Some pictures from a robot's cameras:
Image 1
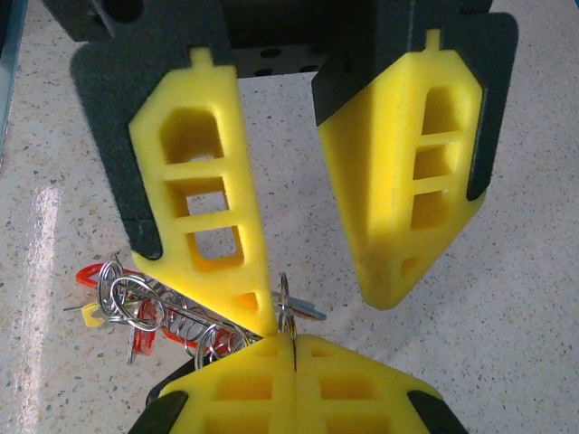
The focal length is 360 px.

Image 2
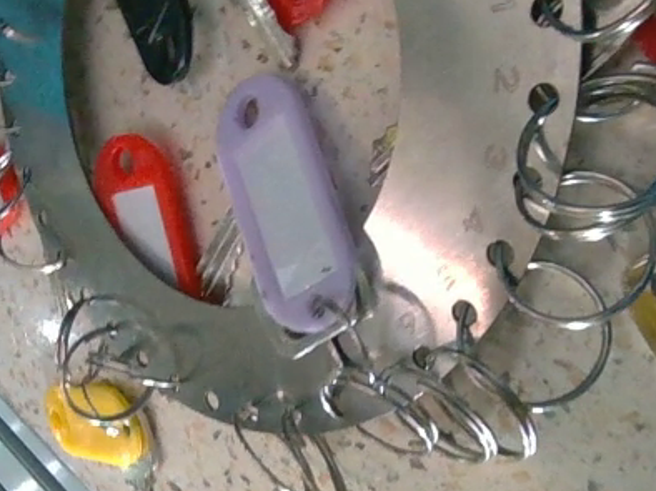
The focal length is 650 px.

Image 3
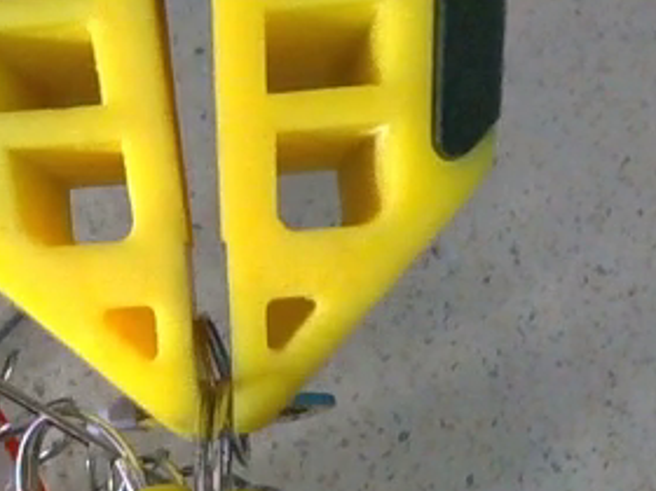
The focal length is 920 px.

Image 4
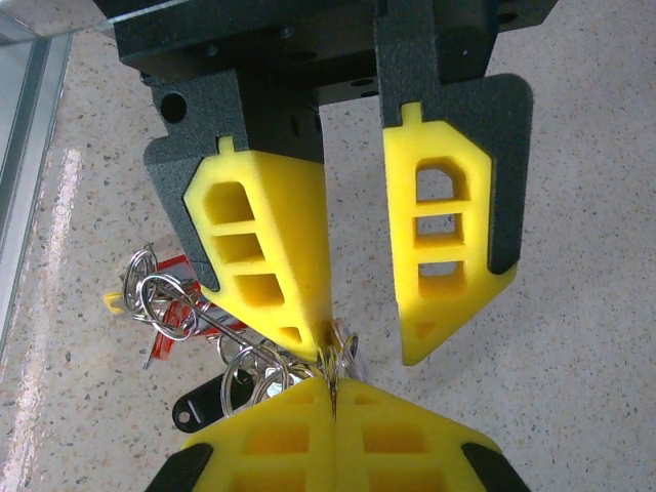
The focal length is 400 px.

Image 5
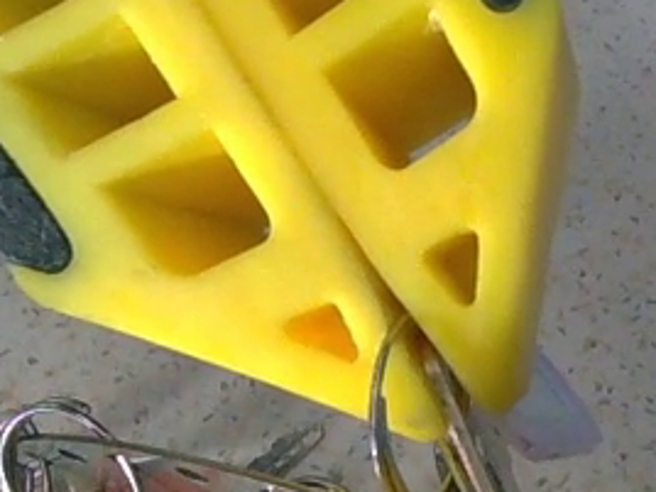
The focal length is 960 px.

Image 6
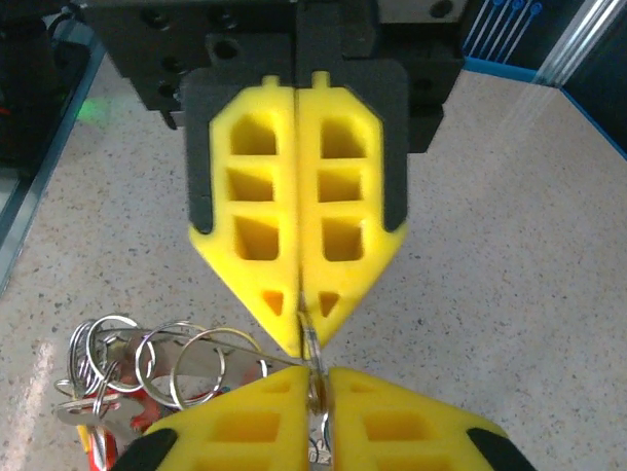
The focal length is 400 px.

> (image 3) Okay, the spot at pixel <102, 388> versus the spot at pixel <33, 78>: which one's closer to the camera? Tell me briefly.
The spot at pixel <33, 78>, I think.
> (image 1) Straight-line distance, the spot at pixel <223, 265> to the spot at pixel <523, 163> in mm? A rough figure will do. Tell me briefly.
Around 411 mm.
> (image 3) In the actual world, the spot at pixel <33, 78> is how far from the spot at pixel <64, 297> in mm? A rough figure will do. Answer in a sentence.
The distance is about 22 mm.
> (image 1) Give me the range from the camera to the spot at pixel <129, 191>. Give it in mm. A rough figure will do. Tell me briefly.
About 63 mm.
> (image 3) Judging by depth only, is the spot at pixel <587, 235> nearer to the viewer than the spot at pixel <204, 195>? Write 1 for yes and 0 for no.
0
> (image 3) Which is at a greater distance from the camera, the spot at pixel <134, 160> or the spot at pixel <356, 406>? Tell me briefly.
The spot at pixel <356, 406>, I'd say.
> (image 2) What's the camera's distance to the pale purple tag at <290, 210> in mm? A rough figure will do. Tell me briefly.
About 119 mm.
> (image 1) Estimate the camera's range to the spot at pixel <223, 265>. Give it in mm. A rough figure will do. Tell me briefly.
76 mm, roughly.
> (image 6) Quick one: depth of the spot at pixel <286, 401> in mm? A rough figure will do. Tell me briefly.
Maybe 73 mm.
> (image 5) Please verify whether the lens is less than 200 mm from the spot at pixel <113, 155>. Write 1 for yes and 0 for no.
1
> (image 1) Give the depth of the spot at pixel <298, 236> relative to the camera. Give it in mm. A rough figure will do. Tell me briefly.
278 mm.
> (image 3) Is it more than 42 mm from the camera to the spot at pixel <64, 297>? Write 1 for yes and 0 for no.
1
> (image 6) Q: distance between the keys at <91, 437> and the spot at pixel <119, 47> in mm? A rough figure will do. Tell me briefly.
Straight line: 170 mm.
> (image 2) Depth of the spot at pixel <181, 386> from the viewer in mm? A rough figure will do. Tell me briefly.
155 mm or so.
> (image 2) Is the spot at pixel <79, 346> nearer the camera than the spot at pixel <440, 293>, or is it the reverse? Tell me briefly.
Looks like the spot at pixel <440, 293>.
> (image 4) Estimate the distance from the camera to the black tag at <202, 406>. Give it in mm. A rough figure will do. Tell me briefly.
Roughly 230 mm from the viewpoint.
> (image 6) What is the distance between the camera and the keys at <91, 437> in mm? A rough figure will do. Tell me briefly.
Depth: 183 mm.
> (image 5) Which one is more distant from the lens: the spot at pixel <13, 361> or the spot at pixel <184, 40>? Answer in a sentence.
The farther one is the spot at pixel <13, 361>.
